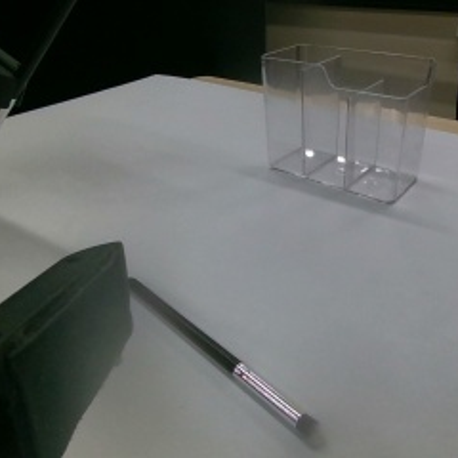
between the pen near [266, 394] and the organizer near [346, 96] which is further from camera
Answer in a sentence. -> Comparing the pen near [266, 394] with the organizer near [346, 96], the object at greater depth is the organizer.
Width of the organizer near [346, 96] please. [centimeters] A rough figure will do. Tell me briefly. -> The organizer near [346, 96] is roughly 13 cm across.
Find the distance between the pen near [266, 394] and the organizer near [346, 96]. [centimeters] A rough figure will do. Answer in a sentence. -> The distance from the pen near [266, 394] to the organizer near [346, 96] is 21 cm.
